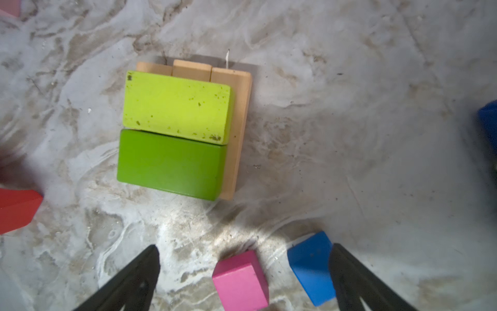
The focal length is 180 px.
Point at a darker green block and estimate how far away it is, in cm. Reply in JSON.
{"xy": [173, 164], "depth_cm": 9.8}
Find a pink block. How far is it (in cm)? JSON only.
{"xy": [240, 283], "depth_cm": 11.4}
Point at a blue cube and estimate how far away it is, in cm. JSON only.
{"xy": [308, 255], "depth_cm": 11.0}
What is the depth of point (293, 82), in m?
0.116
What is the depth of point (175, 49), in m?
0.123
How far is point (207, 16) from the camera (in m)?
0.119
